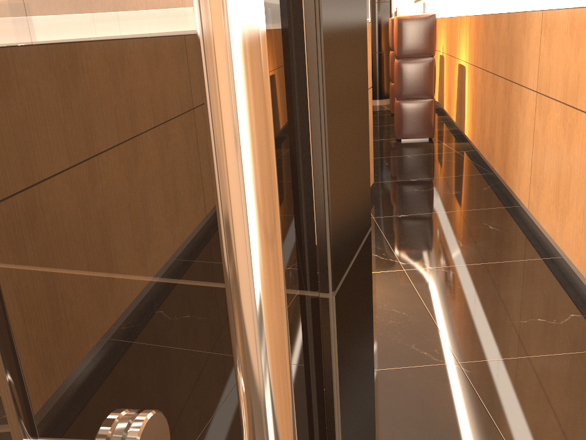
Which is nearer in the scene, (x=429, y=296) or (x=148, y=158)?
(x=148, y=158)

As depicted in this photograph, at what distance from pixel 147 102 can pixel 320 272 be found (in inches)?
33.2

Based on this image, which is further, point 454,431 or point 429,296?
point 429,296

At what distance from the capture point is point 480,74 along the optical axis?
564 centimetres

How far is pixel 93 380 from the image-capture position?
226 millimetres

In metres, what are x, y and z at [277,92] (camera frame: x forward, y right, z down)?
(0.66, -0.02, -0.15)

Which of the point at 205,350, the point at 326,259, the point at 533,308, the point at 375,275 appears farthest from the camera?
the point at 375,275

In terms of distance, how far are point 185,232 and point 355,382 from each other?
112cm

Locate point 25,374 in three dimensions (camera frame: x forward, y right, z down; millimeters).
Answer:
(182, -87, 50)

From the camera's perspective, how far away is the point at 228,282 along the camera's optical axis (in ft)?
0.72

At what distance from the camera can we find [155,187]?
0.96ft

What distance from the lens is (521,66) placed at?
4067 mm

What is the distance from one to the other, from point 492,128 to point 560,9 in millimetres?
1965

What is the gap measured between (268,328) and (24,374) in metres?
0.09

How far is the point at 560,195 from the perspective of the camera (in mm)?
3285

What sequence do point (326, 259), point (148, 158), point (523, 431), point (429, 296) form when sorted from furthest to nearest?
point (429, 296) > point (523, 431) > point (326, 259) > point (148, 158)

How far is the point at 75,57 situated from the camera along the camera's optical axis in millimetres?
215

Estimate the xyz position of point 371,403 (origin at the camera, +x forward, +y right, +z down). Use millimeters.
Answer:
(1588, 224, 521)

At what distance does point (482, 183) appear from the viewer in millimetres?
5041

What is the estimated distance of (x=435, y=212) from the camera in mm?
4363

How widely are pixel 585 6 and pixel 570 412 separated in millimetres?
2015

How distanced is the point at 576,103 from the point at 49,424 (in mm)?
3292
